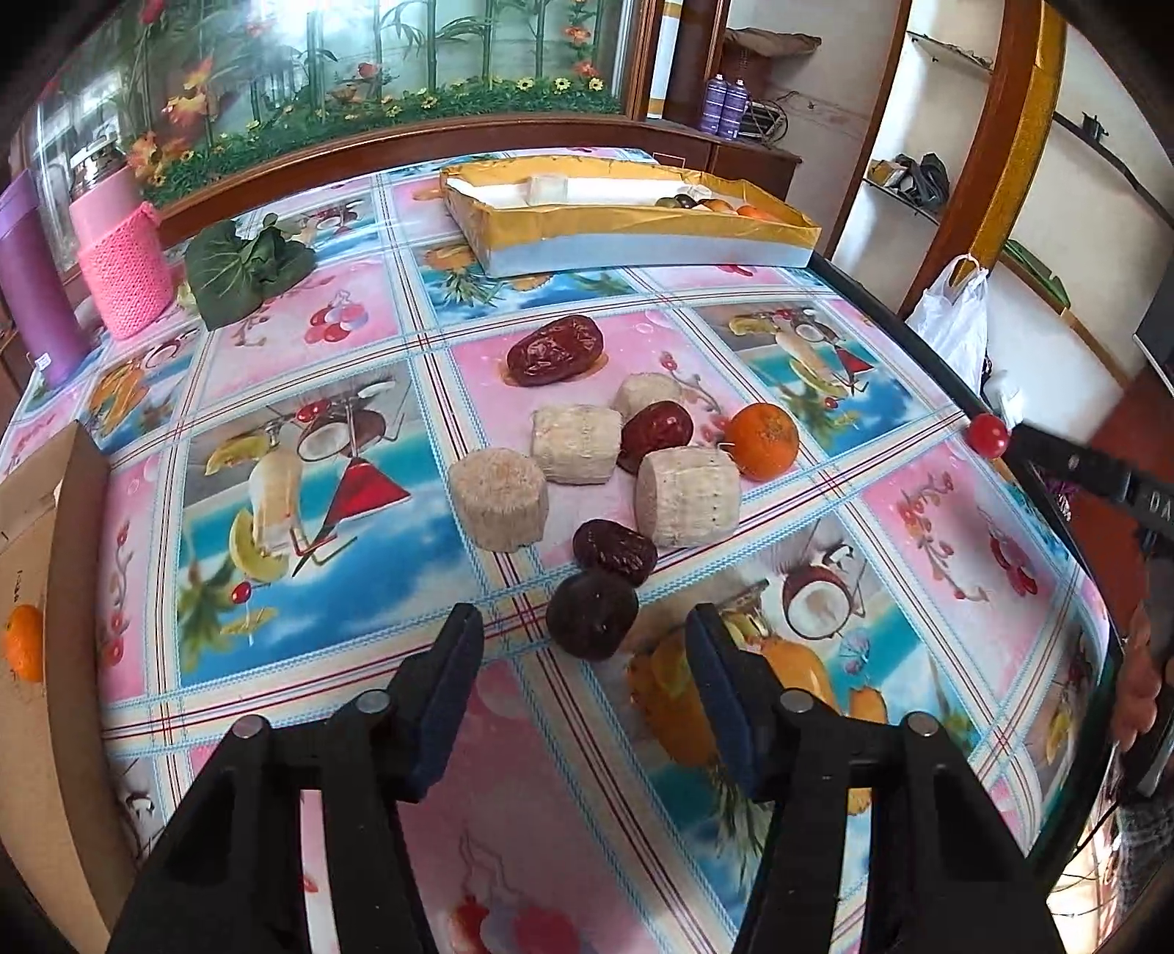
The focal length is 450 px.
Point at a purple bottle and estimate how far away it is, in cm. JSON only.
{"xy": [711, 127], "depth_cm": 101.9}
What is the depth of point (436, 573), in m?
0.14
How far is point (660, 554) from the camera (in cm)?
15.6
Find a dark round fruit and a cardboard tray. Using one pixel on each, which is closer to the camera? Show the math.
Dark round fruit: pixel (593, 607), depth ≈ 12.2 cm
Cardboard tray: pixel (519, 240), depth ≈ 23.2 cm
Depths: 12.2 < 23.2
Closer to the camera: dark round fruit
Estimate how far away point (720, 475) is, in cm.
13.9
